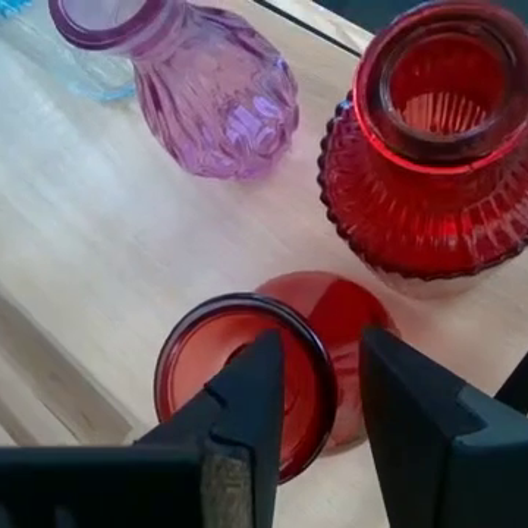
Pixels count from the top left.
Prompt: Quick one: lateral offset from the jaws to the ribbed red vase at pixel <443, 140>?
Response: right 1.7 cm

